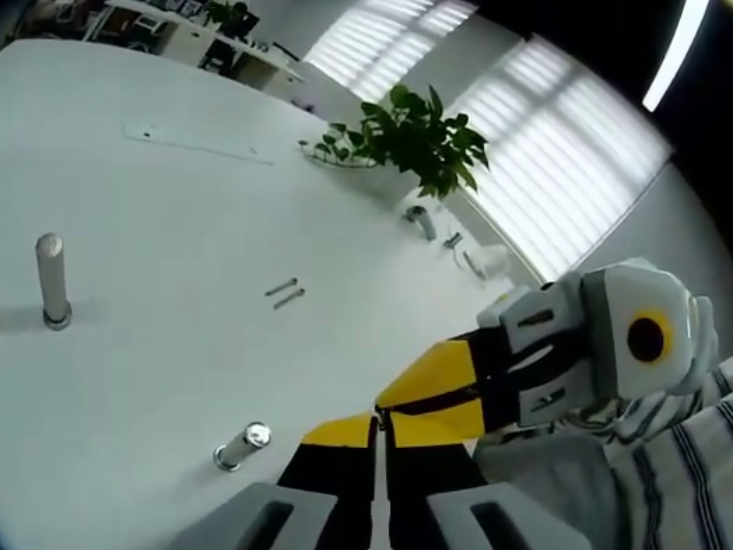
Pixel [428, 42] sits 7.9ft from the camera.
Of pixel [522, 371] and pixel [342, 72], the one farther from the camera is pixel [342, 72].
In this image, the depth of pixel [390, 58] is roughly 8.6ft.
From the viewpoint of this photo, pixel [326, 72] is 10.0ft away.
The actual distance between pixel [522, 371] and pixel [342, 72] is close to 12.4ft.
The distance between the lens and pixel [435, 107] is 2.4ft.
